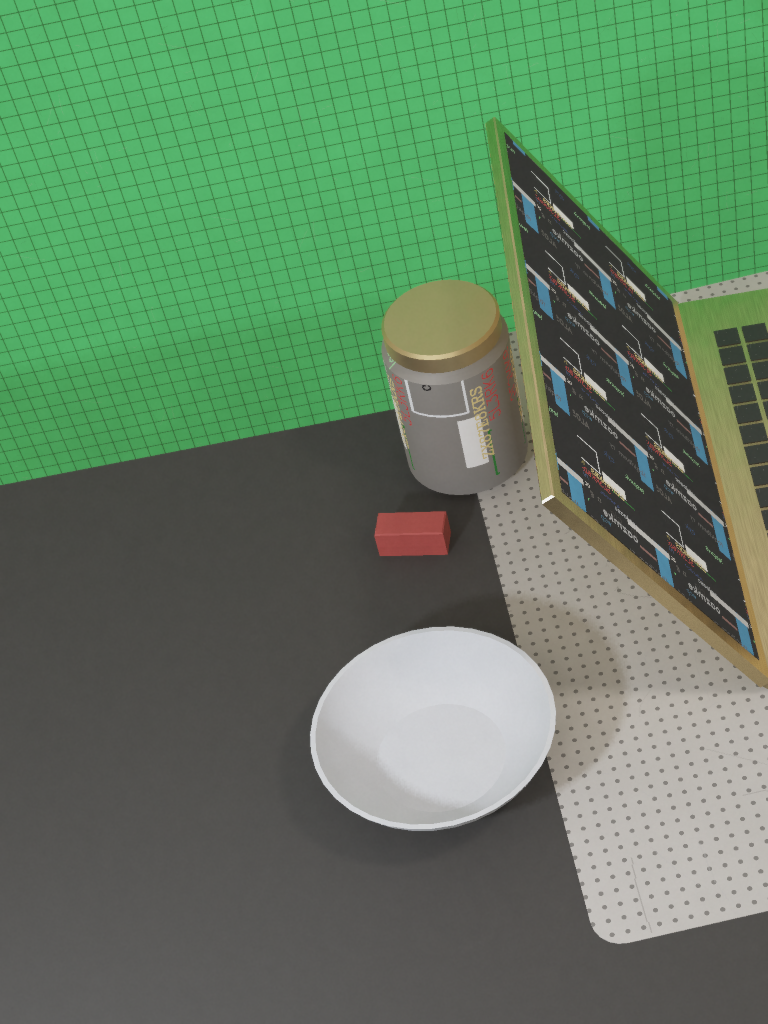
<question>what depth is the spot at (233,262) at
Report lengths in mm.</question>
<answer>Maybe 1616 millimetres.</answer>
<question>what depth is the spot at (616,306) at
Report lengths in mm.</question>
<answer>Maybe 1157 millimetres.</answer>
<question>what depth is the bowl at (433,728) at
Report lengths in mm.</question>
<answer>Maybe 1069 millimetres.</answer>
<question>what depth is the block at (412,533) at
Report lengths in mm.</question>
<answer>Maybe 1155 millimetres.</answer>
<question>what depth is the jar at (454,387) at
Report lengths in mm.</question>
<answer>Maybe 1122 millimetres.</answer>
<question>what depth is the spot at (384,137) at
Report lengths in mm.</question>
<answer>Maybe 1536 millimetres.</answer>
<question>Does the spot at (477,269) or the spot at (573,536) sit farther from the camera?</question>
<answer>The spot at (477,269) is farther.</answer>
